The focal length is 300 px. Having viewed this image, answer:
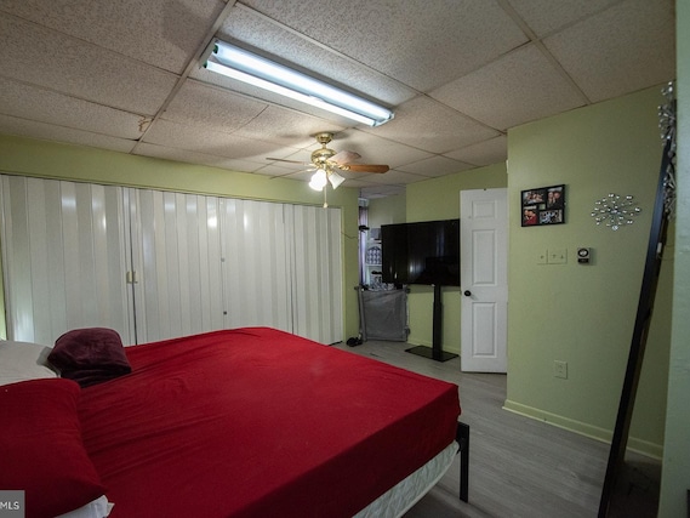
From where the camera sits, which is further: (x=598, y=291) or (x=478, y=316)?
(x=478, y=316)

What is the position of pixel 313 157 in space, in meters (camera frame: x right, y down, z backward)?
(-0.28, -0.89, -2.62)

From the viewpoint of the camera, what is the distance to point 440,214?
13.9ft

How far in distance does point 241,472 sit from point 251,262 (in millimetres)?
2952

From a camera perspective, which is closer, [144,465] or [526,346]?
[144,465]

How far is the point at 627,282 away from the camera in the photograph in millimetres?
2160

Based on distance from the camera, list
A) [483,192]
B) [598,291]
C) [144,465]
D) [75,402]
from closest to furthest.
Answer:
1. [144,465]
2. [75,402]
3. [598,291]
4. [483,192]

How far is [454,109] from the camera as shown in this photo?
2.18 m

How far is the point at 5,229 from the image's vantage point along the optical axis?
2297 mm

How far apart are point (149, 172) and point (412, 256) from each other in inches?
130

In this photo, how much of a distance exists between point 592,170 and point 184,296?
3.77m

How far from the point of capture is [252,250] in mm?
3732

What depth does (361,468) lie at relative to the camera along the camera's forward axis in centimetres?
112

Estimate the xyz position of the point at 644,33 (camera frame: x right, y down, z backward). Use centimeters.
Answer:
(138, -104, -148)

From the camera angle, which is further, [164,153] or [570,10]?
[164,153]

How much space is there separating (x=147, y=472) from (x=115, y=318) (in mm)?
2425

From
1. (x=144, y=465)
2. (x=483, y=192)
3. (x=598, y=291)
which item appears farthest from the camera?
(x=483, y=192)

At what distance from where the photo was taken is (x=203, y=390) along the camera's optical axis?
1548 millimetres

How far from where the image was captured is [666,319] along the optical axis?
6.53 feet

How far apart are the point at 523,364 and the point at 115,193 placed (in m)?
3.98

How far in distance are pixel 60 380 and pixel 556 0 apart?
102 inches

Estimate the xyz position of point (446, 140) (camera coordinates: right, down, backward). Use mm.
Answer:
(898, -1062, -2761)

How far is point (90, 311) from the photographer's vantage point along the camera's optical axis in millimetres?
2668
